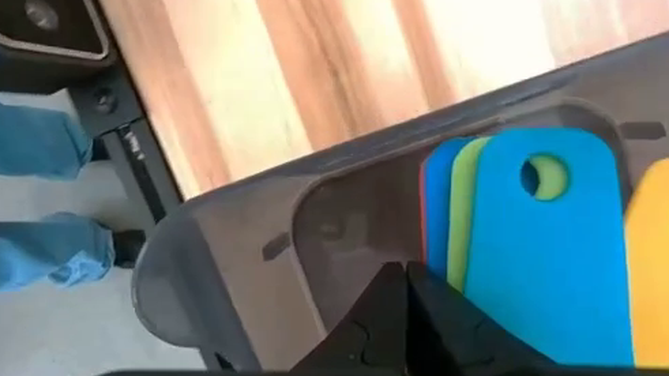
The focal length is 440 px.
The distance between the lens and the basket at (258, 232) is 17.1 centimetres.
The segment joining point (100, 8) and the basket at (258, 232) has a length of 10.0 centimetres.
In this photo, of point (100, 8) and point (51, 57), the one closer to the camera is point (51, 57).
